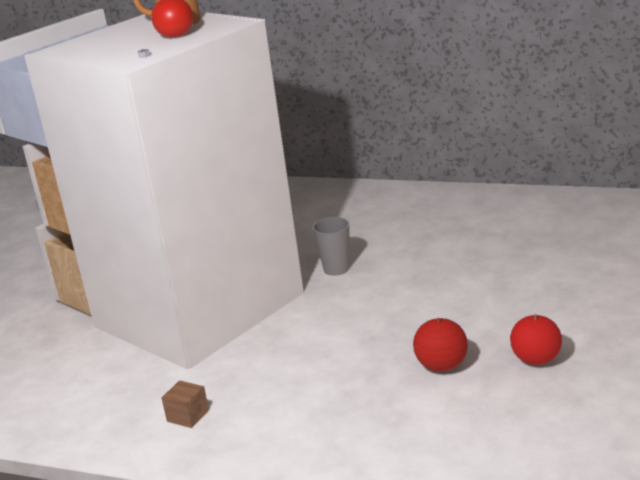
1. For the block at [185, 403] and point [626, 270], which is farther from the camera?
Point [626, 270] is further.
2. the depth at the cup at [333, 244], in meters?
The cup at [333, 244] sits about 1.80 m away.
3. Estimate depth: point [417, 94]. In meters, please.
I'd say 2.08 m.
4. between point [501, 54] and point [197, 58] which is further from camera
point [501, 54]
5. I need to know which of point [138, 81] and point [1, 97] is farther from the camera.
Point [1, 97].
